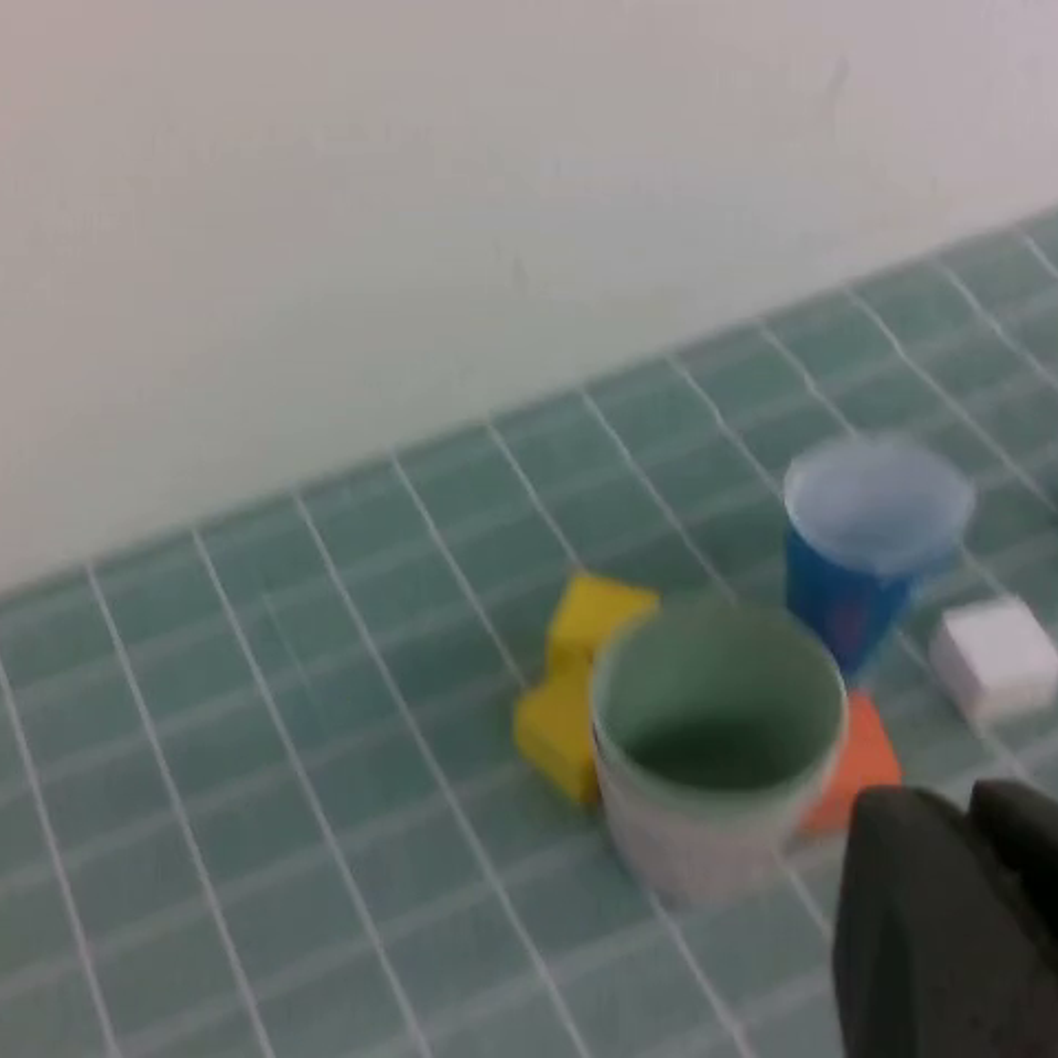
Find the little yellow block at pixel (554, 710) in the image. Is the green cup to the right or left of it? Right.
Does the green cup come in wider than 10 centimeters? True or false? False.
